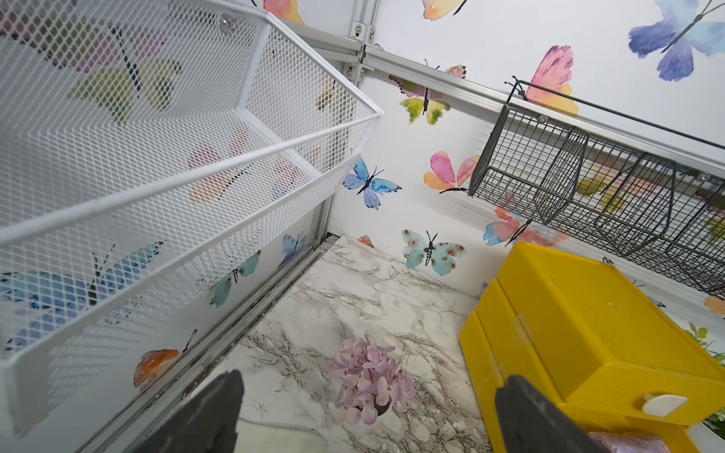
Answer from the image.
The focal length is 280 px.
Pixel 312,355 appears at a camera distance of 44cm.
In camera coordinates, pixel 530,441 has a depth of 8cm.
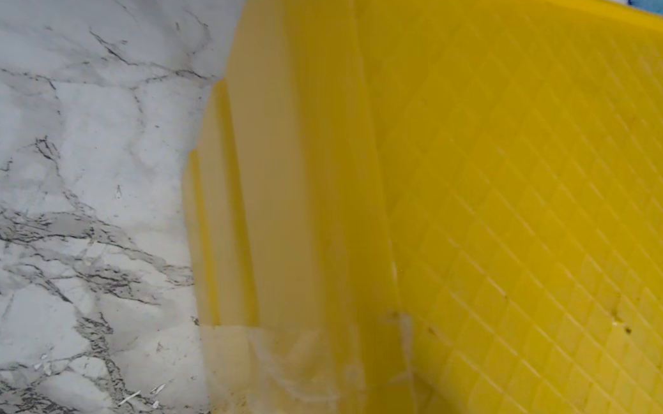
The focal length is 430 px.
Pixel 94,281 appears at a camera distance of 27cm.
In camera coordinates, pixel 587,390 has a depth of 10cm.
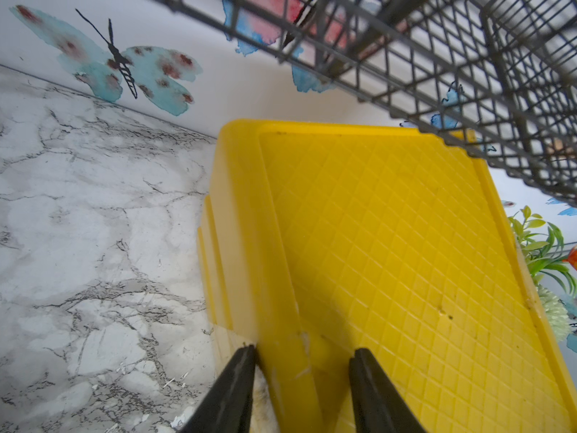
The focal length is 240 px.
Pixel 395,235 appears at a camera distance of 11cm.
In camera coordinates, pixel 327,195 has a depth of 11cm.
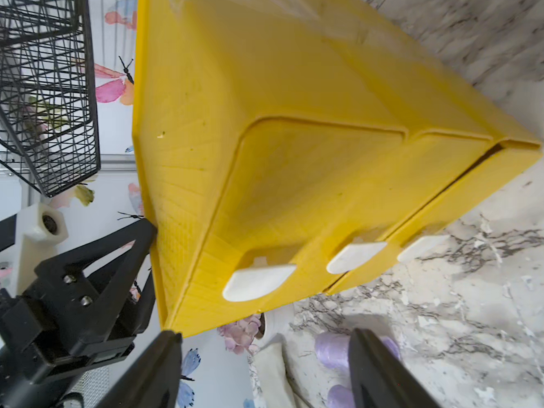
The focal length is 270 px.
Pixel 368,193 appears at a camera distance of 13cm.
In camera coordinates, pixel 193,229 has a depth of 12cm.
